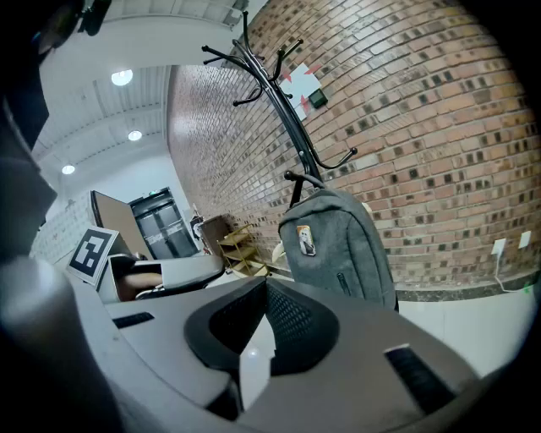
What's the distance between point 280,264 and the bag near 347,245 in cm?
141.3
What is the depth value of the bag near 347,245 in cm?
21.5
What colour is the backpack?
Grey
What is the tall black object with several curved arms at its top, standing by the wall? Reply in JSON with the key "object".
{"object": "coat rack"}
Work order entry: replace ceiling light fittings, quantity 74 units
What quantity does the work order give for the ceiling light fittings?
74 units
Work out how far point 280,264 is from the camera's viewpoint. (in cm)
151.7
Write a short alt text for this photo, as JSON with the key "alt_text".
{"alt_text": "Wide-angle wrist-camera view of a room with a backpack hanging from a stand in front of a brick wall"}
